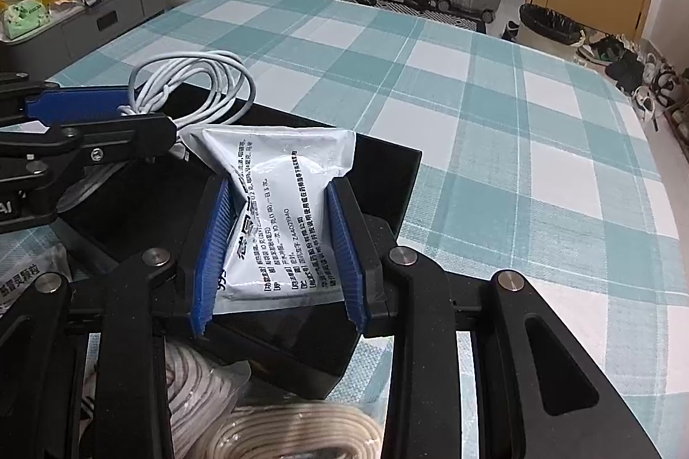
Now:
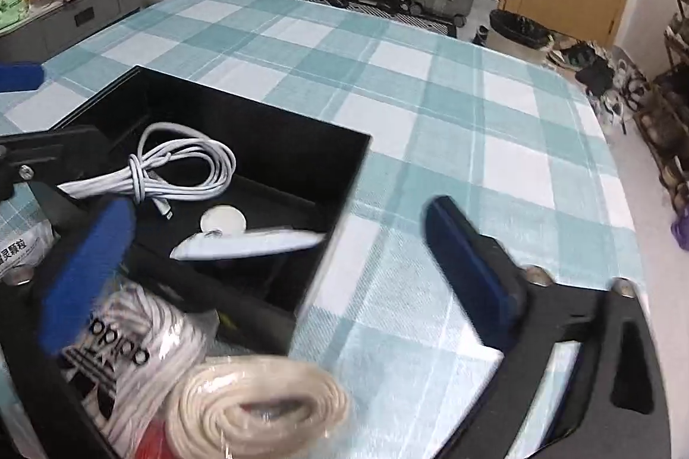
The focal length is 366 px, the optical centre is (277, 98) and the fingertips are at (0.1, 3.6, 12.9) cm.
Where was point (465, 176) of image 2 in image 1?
[512, 187]
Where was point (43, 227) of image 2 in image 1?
[56, 251]
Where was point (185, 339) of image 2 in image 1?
[213, 392]
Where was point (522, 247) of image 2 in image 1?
[571, 263]
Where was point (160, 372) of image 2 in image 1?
[184, 427]
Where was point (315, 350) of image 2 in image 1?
[356, 388]
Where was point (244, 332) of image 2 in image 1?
[278, 378]
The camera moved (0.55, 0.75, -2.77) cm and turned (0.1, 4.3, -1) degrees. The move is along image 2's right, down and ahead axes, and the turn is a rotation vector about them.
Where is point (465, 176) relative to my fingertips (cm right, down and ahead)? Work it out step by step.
Match in image 1: (512, 187)
Lens distortion: too large to triangulate
Depth ~ 29.5 cm
Right of the camera ~ 17.0 cm
Down from the camera ~ 7.1 cm
Offset = (right, down, depth) - fingertips = (17.0, 7.1, 29.5) - (0.1, 3.6, 12.9) = (16.9, 3.5, 16.6) cm
Between the fingers? no
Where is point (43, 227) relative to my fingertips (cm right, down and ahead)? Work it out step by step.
Match in image 1: (56, 251)
Lens distortion: too large to triangulate
Depth ~ 22.0 cm
Right of the camera ~ -17.5 cm
Down from the camera ~ 9.7 cm
Offset = (right, down, depth) - fingertips = (-17.5, 9.7, 22.0) - (0.1, 3.6, 12.9) = (-17.6, 6.1, 9.1) cm
Between the fingers? no
